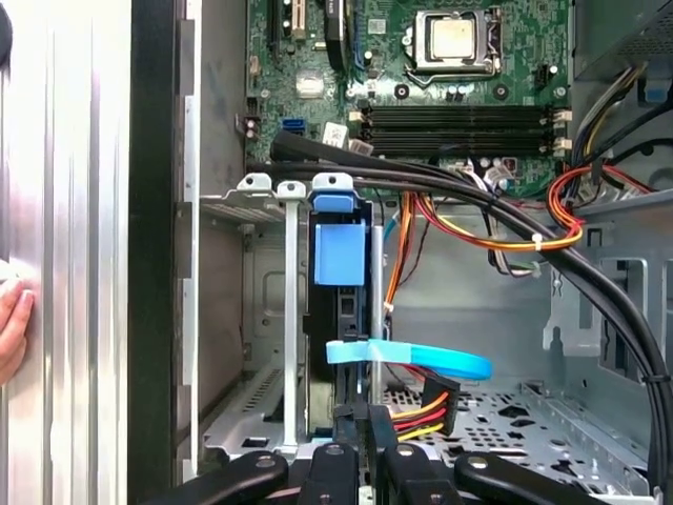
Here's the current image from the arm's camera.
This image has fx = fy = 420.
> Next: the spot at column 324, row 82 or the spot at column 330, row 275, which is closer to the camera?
The closer one is the spot at column 330, row 275.
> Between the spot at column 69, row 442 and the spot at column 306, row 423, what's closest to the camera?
Going with the spot at column 306, row 423.
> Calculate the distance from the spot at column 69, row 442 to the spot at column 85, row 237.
6.9 in
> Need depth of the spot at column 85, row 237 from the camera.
The camera is 13.6 in from the spot at column 85, row 237.
